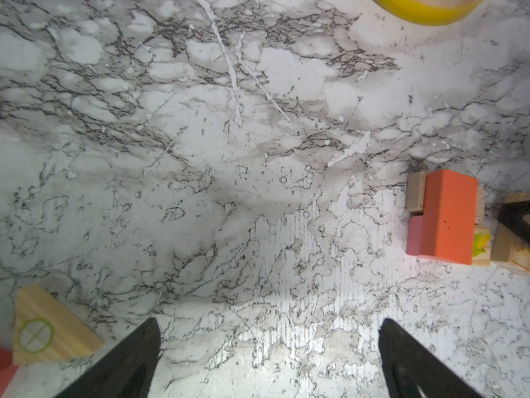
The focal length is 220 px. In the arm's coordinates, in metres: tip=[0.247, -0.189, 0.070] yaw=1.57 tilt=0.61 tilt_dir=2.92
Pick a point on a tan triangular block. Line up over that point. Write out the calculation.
Tan triangular block: pixel (52, 336)
Going straight down, the gripper lands at: (251, 293)
Offset right in the picture ≈ -0.116 m
Offset up in the picture ≈ -0.015 m
Picture right, in the arm's axes = (cos(yaw), sin(yaw)) = (cos(1.57), sin(1.57)) = (0.001, 1.000)
Picture up, in the arm's axes = (-sin(yaw), cos(yaw)) = (-1.000, 0.001)
Move = offset right × picture right + offset up × picture up = -0.116 × (0.001, 1.000) + (-0.015) × (-1.000, 0.001) = (0.015, -0.116) m
New position = tip + move = (0.247, -0.189) + (0.015, -0.116) = (0.262, -0.305) m
Length of the move = √(0.015² + (-0.116)²) = 0.117 m
Already lined up (within 0.02 m)? 0.117 ≥ 0.02, so no
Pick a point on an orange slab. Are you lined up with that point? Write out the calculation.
Orange slab: pixel (451, 188)
Going straight down, the gripper lands at: (251, 293)
Offset right in the picture ≈ 0.141 m
Offset up in the picture ≈ 0.069 m
Picture right, in the arm's axes = (cos(yaw), sin(yaw)) = (cos(1.57), sin(1.57)) = (0.001, 1.000)
Picture up, in the arm's axes = (-sin(yaw), cos(yaw)) = (-1.000, 0.001)
Move = offset right × picture right + offset up × picture up = 0.141 × (0.001, 1.000) + 0.069 × (-1.000, 0.001) = (-0.069, 0.141) m
New position = tip + move = (0.247, -0.189) + (-0.069, 0.141) = (0.178, -0.048) m
Length of the move = √((-0.069)² + 0.141²) = 0.157 m
Lined up (within 0.02 m)? 0.157 ≥ 0.02, so no
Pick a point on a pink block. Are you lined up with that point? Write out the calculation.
Pink block: pixel (414, 239)
Going straight down, the gripper lands at: (251, 293)
Offset right in the picture ≈ 0.128 m
Offset up in the picture ≈ 0.035 m
Picture right, in the arm's axes = (cos(yaw), sin(yaw)) = (cos(1.57), sin(1.57)) = (0.001, 1.000)
Picture up, in the arm's axes = (-sin(yaw), cos(yaw)) = (-1.000, 0.001)
Move = offset right × picture right + offset up × picture up = 0.128 × (0.001, 1.000) + 0.035 × (-1.000, 0.001) = (-0.035, 0.128) m
New position = tip + move = (0.247, -0.189) + (-0.035, 0.128) = (0.212, -0.061) m
Length of the move = √((-0.035)² + 0.128²) = 0.133 m
Lined up (within 0.02 m)? 0.133 ≥ 0.02, so no
